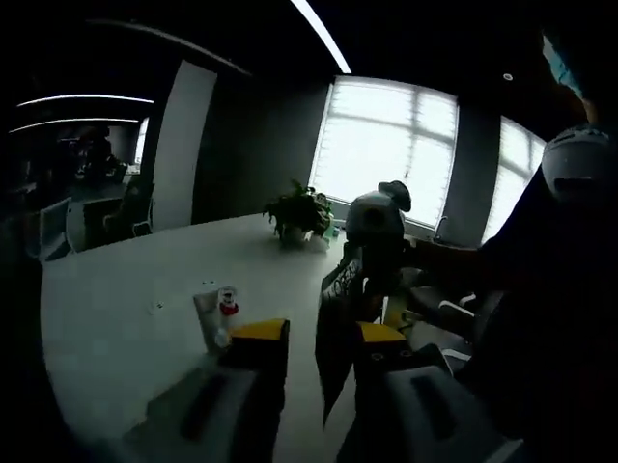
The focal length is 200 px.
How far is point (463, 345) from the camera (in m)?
0.904
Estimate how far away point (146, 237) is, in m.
0.812
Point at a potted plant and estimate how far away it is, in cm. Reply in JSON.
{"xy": [301, 211], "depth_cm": 113.0}
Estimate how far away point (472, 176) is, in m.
1.821
